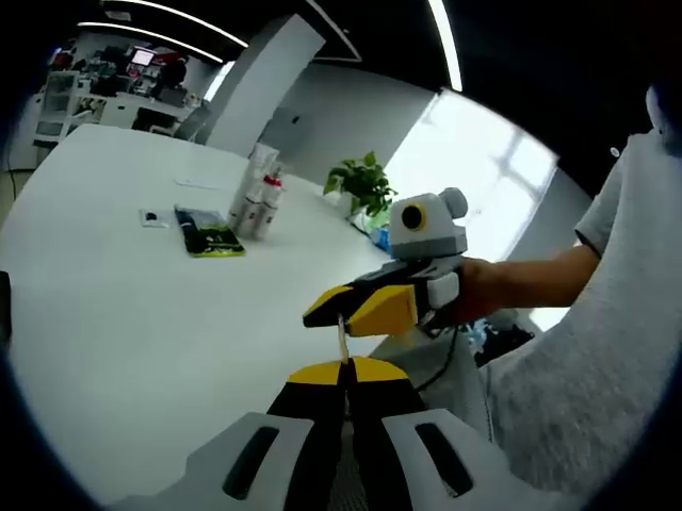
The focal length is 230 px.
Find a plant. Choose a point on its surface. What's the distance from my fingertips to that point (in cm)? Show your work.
Where the fingertips would meet: at (340, 342), depth ≈ 12.4 cm
Plant: at (360, 178), depth ≈ 110.2 cm
Forward = object depth − fingertip depth = 110.2 − 12.4 = 97.8 cm
Right of the fingertips ≈ 8.2 cm
Down from the fingertips ≈ -44.4 cm
Total distance = √(forward² + right² + down²) = √(97.8² + 8.2² + (-44.4)²) = 107.7 cm
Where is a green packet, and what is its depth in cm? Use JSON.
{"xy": [209, 238], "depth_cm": 34.8}
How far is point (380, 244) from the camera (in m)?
1.00
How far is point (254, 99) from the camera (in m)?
2.22
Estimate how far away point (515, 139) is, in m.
1.71
